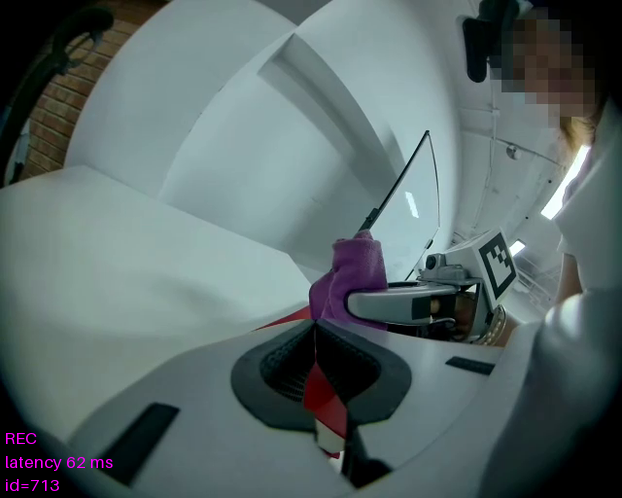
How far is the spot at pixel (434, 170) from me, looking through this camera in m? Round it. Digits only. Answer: 0.75
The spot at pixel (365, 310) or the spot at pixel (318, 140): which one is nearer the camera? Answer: spot at pixel (365, 310)
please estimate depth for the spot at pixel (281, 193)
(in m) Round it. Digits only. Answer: 0.67
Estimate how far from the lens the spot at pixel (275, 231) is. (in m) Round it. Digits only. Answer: 0.75
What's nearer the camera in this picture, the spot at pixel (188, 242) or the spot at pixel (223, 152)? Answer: spot at pixel (188, 242)
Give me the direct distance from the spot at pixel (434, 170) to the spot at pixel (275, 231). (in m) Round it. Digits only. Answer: 1.09
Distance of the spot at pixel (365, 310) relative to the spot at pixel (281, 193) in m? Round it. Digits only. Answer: 0.66
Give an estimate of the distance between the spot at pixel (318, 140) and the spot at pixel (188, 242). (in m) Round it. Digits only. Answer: 0.68
